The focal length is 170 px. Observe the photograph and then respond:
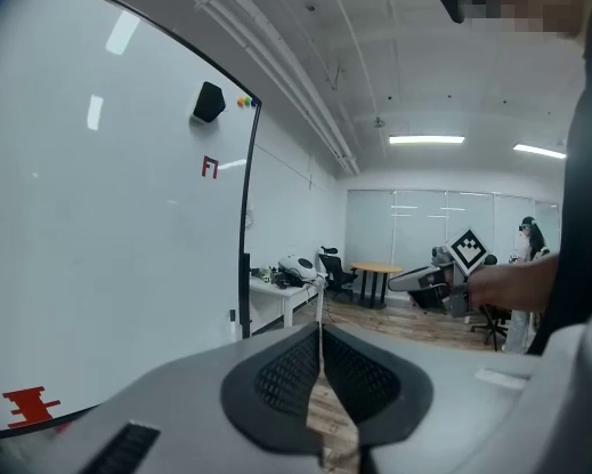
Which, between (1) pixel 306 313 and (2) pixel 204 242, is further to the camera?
(1) pixel 306 313

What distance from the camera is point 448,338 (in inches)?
60.95

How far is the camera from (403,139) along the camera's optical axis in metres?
2.25

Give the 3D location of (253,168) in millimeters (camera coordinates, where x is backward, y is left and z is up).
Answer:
(-1818, 472, 751)

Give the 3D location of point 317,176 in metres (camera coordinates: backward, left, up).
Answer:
(-3.094, -0.392, 1.133)

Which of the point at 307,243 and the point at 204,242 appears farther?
the point at 307,243

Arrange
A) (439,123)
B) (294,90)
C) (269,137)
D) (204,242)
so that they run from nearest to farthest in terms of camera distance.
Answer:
(204,242) < (294,90) < (269,137) < (439,123)

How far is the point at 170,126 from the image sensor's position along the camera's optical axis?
1.099ft

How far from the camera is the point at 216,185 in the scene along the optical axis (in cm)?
47.9

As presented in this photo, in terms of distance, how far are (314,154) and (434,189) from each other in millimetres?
2498

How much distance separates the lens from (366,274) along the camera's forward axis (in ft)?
10.34

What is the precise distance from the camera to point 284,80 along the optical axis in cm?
137.9

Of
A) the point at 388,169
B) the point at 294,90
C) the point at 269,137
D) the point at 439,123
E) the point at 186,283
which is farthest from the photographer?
the point at 388,169

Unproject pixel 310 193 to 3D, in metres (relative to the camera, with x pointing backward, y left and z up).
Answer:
(-2.913, -0.249, 0.751)

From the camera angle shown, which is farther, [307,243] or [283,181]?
[307,243]

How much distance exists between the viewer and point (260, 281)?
5.517 feet

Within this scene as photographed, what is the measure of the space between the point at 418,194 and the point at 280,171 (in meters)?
2.77

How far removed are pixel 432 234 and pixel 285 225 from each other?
2858 mm

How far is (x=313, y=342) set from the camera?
0.301ft

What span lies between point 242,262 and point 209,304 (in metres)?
0.17

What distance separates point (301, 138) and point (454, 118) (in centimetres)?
284.3

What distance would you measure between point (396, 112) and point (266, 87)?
7.308 feet

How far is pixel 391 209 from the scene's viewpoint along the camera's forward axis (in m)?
3.20
